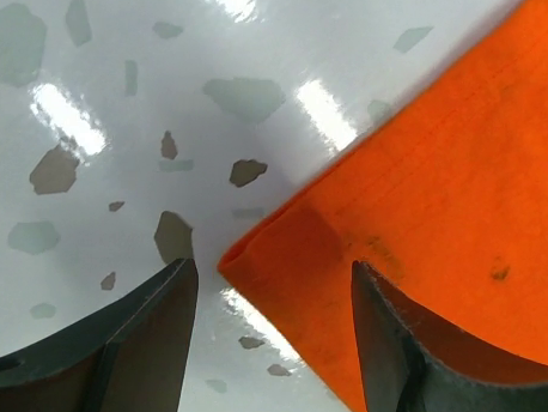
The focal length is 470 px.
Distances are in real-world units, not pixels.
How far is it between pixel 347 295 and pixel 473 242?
0.164 ft

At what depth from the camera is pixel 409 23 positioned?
14.4 centimetres

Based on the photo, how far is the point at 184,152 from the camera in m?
0.148

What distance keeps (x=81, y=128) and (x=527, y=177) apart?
15.1 cm

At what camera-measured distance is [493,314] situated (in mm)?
177

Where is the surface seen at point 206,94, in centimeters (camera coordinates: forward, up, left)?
(14.4, 3.4, 2.1)

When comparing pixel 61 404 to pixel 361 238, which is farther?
pixel 361 238

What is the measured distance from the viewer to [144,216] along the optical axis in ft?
0.502

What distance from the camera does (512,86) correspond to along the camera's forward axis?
0.499 ft

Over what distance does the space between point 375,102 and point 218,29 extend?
54 millimetres

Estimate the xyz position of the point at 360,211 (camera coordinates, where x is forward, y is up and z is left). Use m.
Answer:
(0.160, -0.002, -0.030)

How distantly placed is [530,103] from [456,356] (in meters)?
0.115

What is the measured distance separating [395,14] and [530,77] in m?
0.052

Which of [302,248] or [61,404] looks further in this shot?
[302,248]

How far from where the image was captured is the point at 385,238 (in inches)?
6.45

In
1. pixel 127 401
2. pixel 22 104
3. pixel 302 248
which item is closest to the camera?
pixel 127 401

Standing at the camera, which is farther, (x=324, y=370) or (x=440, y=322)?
(x=324, y=370)

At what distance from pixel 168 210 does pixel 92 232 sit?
0.082ft

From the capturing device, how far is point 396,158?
15.6cm

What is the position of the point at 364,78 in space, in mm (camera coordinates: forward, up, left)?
(148, 41, -29)

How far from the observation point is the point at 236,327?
16.8 cm

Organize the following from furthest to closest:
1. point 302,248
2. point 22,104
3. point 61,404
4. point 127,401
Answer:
1. point 302,248
2. point 22,104
3. point 127,401
4. point 61,404

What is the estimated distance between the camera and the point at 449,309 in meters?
0.174
